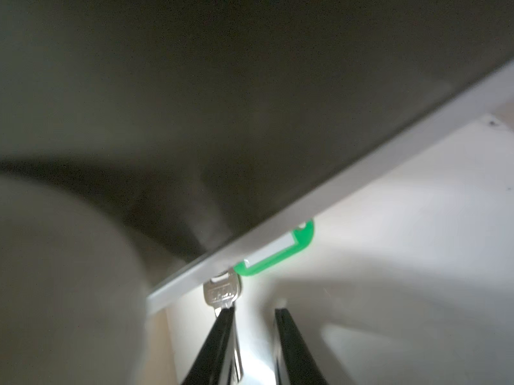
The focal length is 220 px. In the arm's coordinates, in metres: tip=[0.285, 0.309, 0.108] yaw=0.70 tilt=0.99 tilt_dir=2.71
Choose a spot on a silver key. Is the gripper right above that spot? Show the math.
Silver key: at (221, 289)
Spot straight below the gripper: (283, 313)
Error right in the image ≈ -0.034 m
Error up in the image ≈ 0.011 m
Image right, in the arm's axes = (cos(yaw), sin(yaw)) = (cos(0.70), sin(0.70)) = (0.765, 0.644)
Image up, in the arm's axes = (-sin(yaw), cos(yaw)) = (-0.644, 0.765)
Move = error right * image right + error up * image up = -0.034 * (0.765, 0.644) + 0.011 * (-0.644, 0.765) = (-0.033, -0.013) m
New position = tip + move = (0.285, 0.309) + (-0.033, -0.013) = (0.252, 0.296) m
Length of the move = sqrt((-0.033)^2 + (-0.013)^2) = 0.035 m
Lined up (within 0.02 m)? 0.035 >= 0.02, so no
